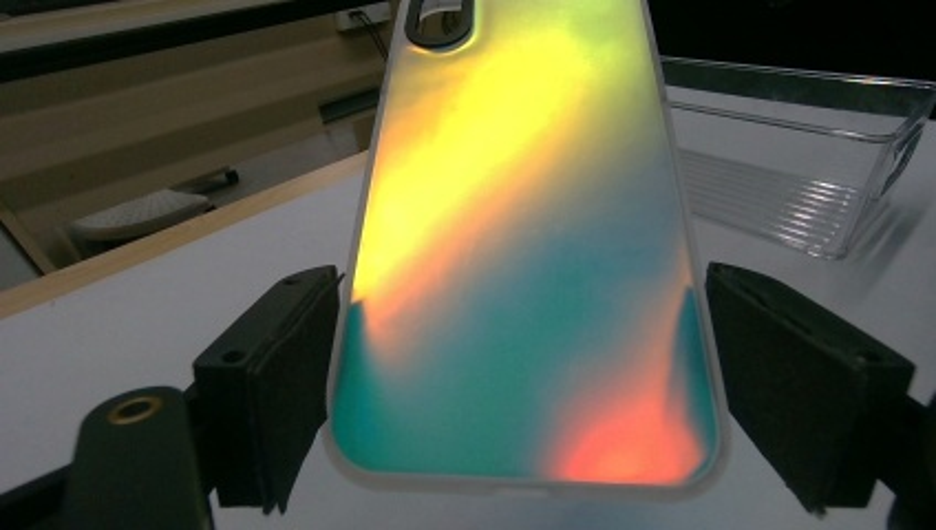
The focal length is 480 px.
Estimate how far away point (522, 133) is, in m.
0.105
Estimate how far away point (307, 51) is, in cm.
134.0
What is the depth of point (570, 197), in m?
0.095
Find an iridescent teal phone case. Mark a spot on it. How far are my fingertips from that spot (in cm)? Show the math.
Where the fingertips would meet: at (509, 297), depth ≈ 11.4 cm
Iridescent teal phone case: at (524, 376), depth ≈ 8.6 cm
Forward = object depth − fingertip depth = 8.6 − 11.4 = -2.8 cm
Right of the fingertips ≈ 0.0 cm
Down from the fingertips ≈ 1.2 cm
Distance = √(forward² + right² + down²) = √((-2.8)² + 0.0² + 1.2²) = 3.0 cm
